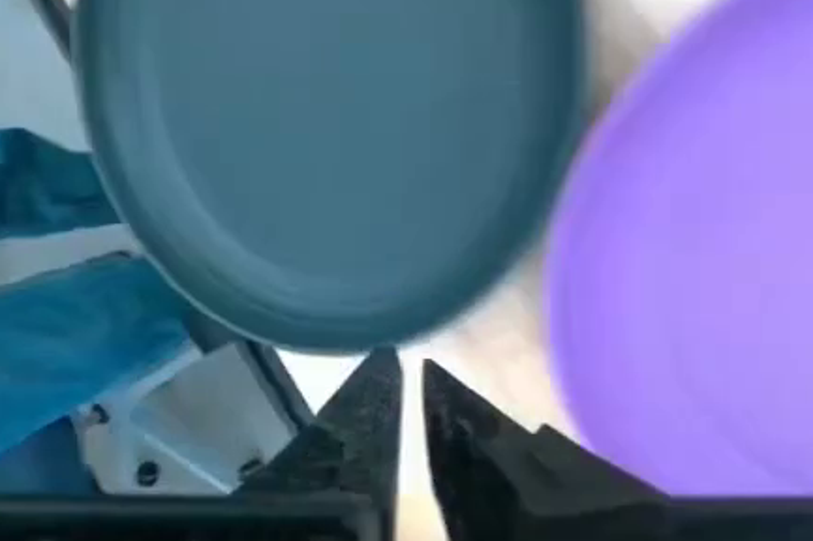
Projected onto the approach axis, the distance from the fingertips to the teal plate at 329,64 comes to 5.1 in.
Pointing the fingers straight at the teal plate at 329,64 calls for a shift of 0.6 in to the left and 1.8 in up.
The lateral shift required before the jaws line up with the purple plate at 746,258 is 4.0 in to the right.
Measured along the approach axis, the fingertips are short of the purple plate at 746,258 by 2.4 in.
